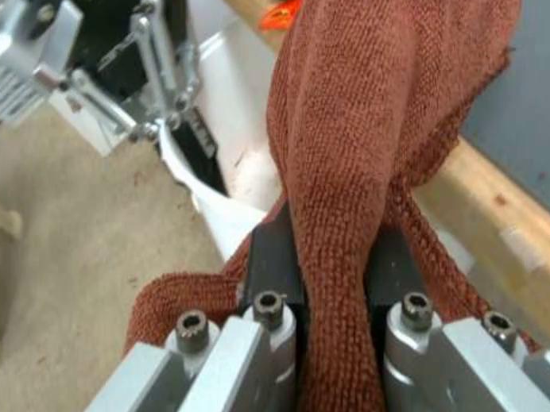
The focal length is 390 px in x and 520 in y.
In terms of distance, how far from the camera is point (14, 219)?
1187 millimetres

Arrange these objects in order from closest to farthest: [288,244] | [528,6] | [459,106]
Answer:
[288,244] < [459,106] < [528,6]

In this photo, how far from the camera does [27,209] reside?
1.238m

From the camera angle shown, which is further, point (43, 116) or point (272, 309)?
point (43, 116)

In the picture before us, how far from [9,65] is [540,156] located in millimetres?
215

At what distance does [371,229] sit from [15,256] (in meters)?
1.331

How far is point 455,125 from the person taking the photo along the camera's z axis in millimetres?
138

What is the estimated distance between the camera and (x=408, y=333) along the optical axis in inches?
3.27

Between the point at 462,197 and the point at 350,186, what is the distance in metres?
0.057

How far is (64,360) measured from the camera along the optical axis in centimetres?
97.5

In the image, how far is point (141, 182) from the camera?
119.8 cm

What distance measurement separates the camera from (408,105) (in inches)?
4.63

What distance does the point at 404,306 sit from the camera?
0.280 ft

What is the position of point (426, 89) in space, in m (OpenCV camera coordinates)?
(0.047, -0.027, 0.119)

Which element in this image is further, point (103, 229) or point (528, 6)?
point (103, 229)

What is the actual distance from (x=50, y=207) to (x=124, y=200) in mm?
250

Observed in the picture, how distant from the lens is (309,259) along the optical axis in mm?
94

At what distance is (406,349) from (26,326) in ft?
3.942

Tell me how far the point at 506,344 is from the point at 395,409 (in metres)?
0.026

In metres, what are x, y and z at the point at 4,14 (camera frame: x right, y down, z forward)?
(-0.122, -0.065, 0.177)

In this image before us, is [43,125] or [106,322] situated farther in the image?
[43,125]

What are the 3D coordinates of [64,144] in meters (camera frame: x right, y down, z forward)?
(-0.719, -0.160, 1.342)

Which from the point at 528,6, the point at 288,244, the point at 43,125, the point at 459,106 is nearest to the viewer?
the point at 288,244
